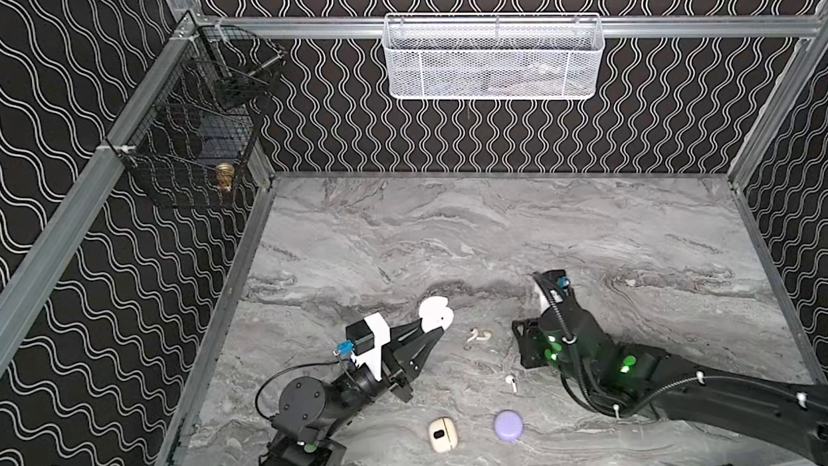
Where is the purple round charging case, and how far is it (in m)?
(508, 425), 0.840 m
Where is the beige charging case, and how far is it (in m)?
(444, 427), 0.831 m
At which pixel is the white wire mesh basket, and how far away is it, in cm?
(478, 56), 103.9 cm
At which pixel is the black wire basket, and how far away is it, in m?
(195, 124), 0.956 m
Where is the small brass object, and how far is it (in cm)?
(224, 170), 83.1 cm
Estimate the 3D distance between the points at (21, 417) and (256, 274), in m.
0.49
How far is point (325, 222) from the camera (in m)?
1.14
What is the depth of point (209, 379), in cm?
91.6
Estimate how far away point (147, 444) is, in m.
0.83
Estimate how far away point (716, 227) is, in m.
1.13
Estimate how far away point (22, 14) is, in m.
0.59
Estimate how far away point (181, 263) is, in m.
0.93
